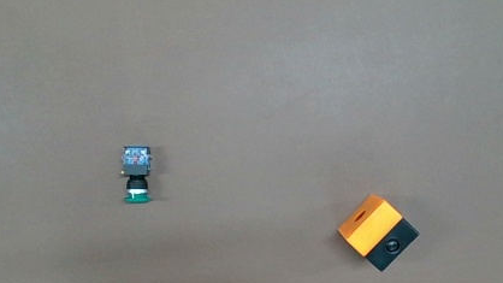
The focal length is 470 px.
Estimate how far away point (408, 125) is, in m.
0.655
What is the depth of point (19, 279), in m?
0.699
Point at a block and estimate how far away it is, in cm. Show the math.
Location: (376, 230)
Edge pixels: (357, 251), (397, 211)
Size in the image = sqrt((397 - 357)^2 + (251 - 211)^2) = 57 px
True size: about 7.2 cm
Depth = focal length * true size / size in the image = 470 * 7.2 / 57 = 59.4 cm
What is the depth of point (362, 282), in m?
0.688
